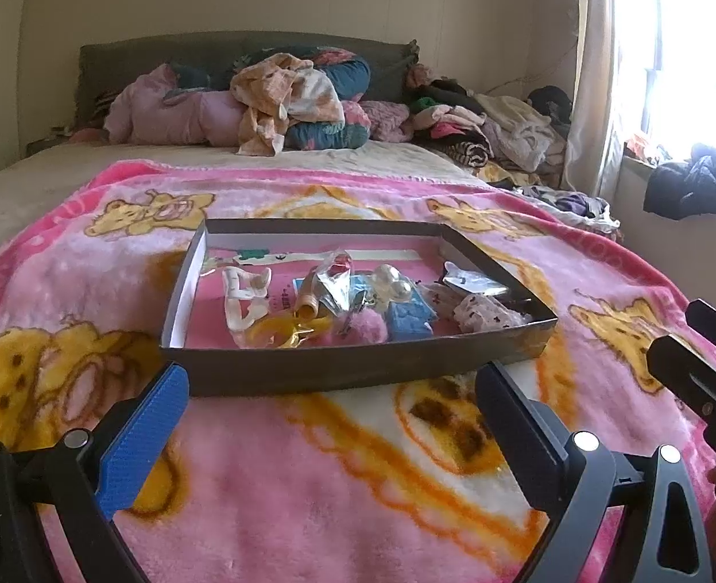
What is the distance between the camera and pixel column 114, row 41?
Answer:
About 1.46 meters
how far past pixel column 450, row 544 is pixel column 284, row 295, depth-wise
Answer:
About 0.18 meters
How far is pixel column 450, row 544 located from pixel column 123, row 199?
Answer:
About 0.66 meters
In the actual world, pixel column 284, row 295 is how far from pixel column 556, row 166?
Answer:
About 1.86 meters
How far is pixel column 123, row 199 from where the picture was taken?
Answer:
About 0.51 meters
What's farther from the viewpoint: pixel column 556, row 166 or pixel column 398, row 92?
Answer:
Pixel column 398, row 92
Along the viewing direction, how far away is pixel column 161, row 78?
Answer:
About 1.44 meters
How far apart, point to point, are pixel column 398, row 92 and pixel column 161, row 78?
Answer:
About 1.38 meters
